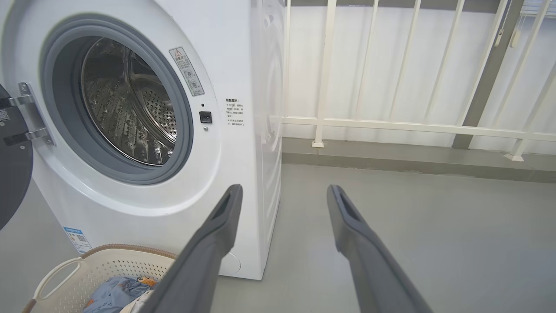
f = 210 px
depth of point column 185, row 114 38.9 centimetres
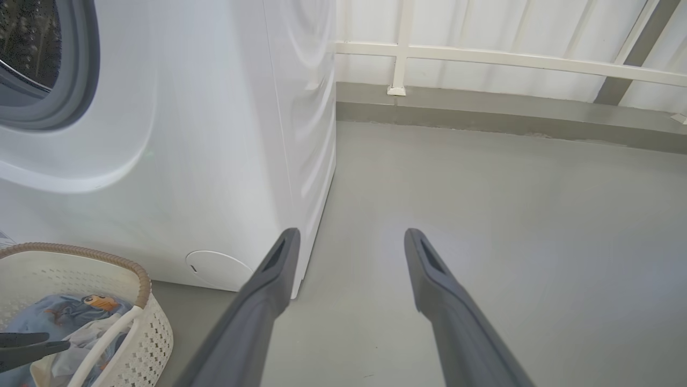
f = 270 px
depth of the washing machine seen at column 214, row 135 22.9 centimetres
